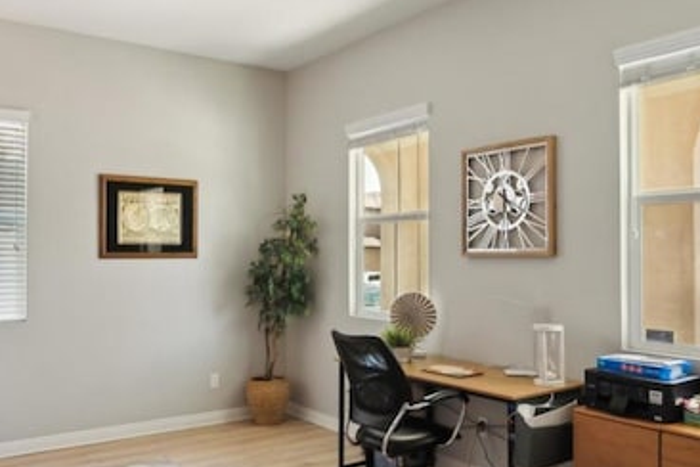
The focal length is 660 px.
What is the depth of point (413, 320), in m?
3.977
